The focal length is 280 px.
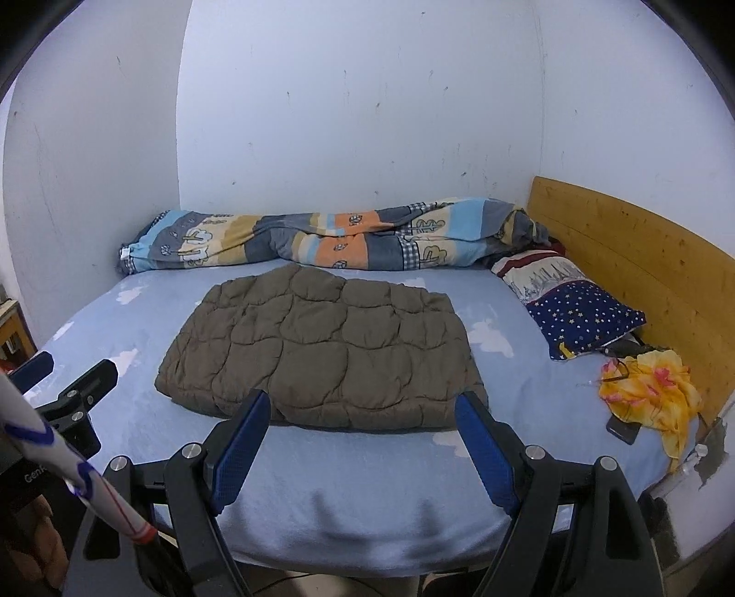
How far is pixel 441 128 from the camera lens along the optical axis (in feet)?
3.55

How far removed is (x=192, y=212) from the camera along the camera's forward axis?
3.642ft

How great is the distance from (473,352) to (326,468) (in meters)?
0.38

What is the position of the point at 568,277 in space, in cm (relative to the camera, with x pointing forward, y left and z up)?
(71.9, -65.5, 12.4)

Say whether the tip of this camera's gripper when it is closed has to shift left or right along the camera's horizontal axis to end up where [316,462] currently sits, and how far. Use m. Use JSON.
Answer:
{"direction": "left", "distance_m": 0.064}

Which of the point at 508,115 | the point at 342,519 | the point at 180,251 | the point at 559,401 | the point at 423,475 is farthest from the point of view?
the point at 508,115

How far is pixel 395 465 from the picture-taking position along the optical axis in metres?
0.35

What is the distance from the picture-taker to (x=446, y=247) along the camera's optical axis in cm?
90.1

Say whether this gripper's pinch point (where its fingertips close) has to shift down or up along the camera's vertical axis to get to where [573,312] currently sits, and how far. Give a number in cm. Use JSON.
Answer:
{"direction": "up", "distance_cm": 4.9}

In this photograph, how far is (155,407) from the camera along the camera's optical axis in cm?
37.7

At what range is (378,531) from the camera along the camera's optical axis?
27.1 centimetres

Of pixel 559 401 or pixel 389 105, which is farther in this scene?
pixel 389 105

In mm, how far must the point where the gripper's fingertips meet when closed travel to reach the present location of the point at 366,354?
289

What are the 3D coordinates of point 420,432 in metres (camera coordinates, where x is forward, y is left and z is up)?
(0.391, -0.086, -0.172)

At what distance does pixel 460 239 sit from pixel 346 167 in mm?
668

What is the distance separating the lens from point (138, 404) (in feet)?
1.22

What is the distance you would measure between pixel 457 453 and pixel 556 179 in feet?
4.44

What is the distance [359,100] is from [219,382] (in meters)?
1.28

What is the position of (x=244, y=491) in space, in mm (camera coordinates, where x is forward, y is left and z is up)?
(298, 157, -231)

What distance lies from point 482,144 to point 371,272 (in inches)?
36.03

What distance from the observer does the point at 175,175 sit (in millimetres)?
1134

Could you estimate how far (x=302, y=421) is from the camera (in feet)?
1.23

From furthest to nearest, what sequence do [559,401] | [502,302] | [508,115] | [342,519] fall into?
1. [508,115]
2. [502,302]
3. [559,401]
4. [342,519]

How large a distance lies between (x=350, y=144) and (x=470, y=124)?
0.60 metres

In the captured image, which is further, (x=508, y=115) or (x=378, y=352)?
(x=508, y=115)

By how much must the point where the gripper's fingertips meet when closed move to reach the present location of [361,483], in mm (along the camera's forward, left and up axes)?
(196, 3, -182)

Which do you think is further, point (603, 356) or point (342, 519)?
point (603, 356)
